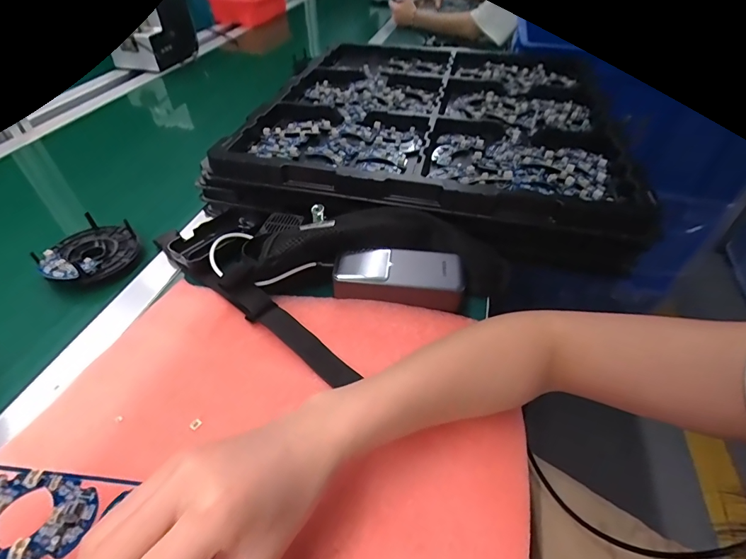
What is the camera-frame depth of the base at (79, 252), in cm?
46.8
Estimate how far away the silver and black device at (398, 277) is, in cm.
41.5
